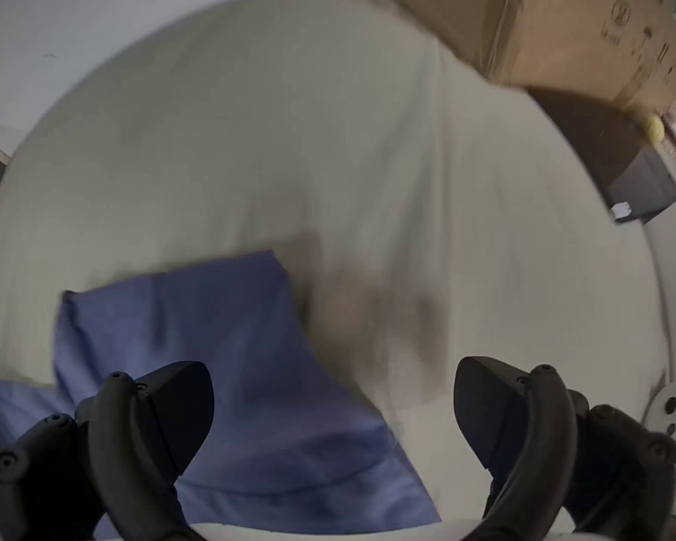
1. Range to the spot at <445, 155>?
approx. 12.8 cm
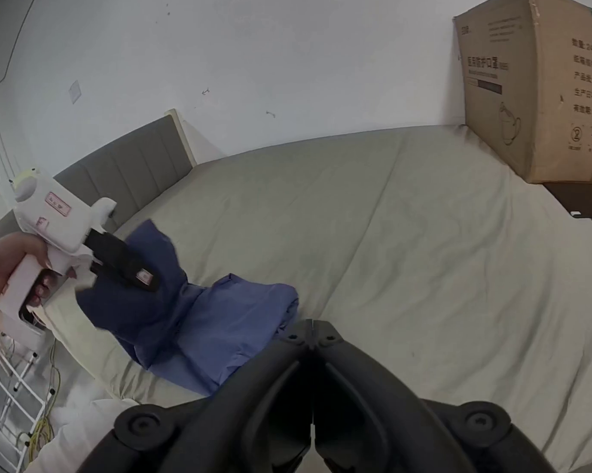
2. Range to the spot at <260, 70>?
approx. 98.4 cm
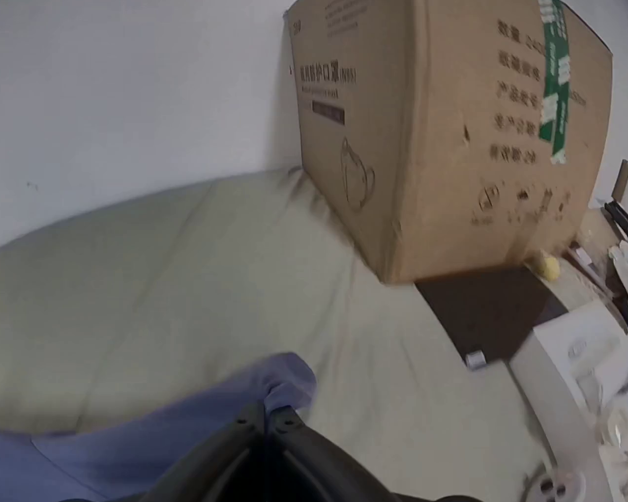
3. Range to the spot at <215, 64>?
approx. 65.8 cm
